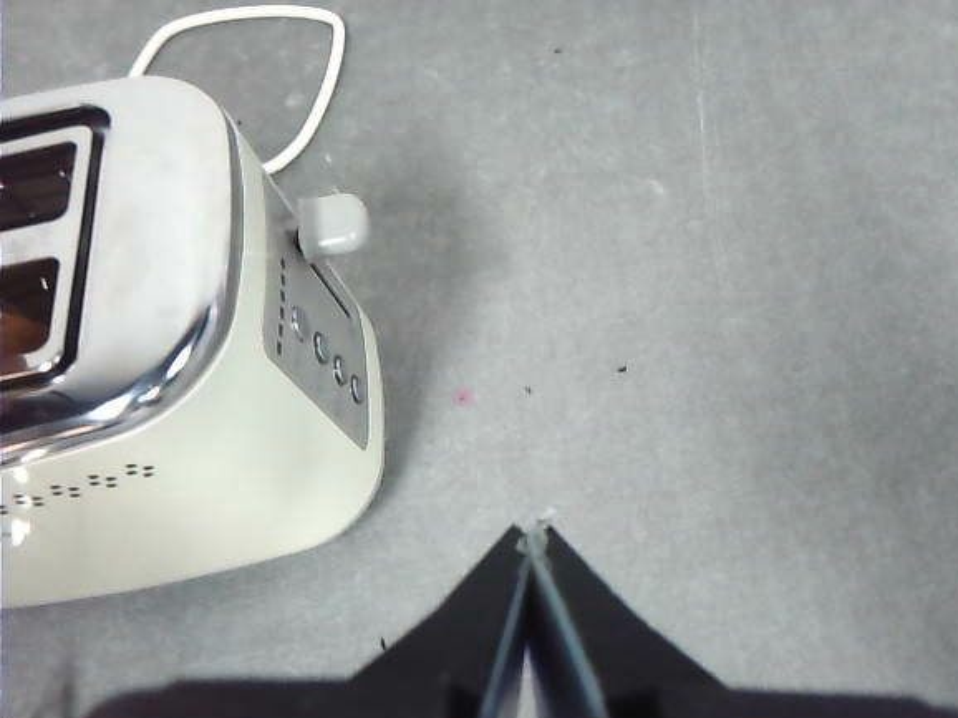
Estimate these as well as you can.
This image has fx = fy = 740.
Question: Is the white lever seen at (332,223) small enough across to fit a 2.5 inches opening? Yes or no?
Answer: Yes

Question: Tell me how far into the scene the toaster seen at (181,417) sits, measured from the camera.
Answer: About 23.9 centimetres.

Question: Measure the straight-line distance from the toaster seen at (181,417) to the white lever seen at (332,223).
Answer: Around 10.4 centimetres.

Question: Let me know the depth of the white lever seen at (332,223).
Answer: Estimated at 30.2 centimetres.

